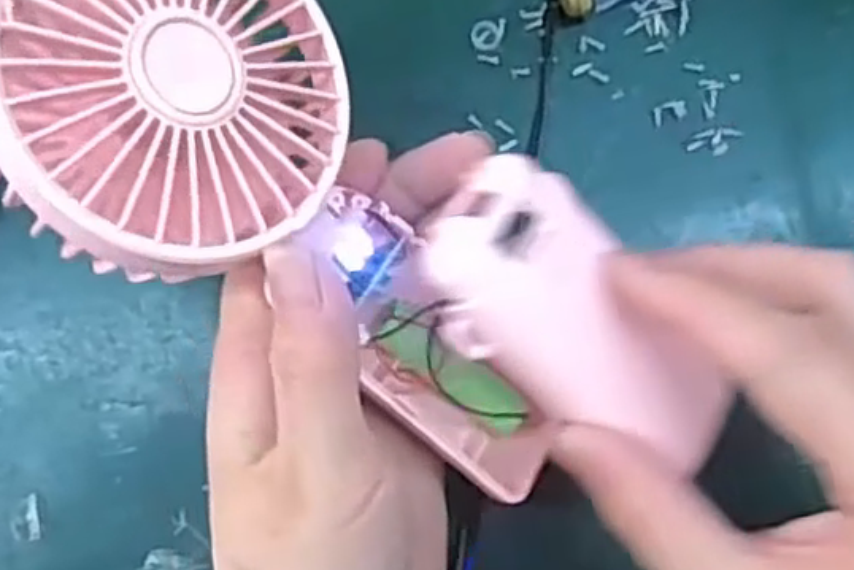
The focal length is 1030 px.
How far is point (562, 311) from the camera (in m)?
0.25
